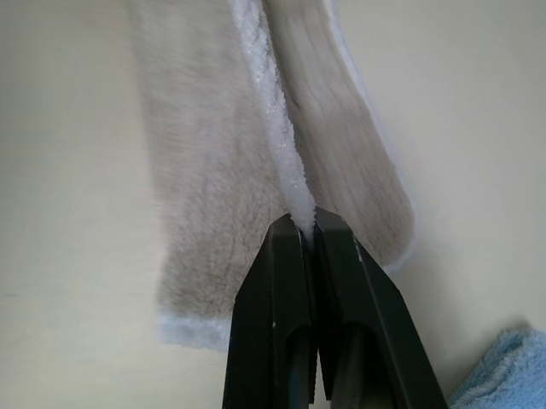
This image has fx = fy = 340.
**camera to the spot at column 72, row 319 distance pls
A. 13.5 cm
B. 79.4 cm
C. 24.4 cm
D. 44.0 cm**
A

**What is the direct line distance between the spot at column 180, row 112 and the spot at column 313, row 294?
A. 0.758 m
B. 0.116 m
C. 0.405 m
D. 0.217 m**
B

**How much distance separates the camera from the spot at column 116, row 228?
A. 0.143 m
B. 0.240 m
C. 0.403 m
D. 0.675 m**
A

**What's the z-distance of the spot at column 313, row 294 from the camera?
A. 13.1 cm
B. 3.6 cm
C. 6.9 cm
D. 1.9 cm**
C

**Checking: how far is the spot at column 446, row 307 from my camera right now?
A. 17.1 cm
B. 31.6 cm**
A

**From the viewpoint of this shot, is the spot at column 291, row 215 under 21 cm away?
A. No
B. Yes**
B

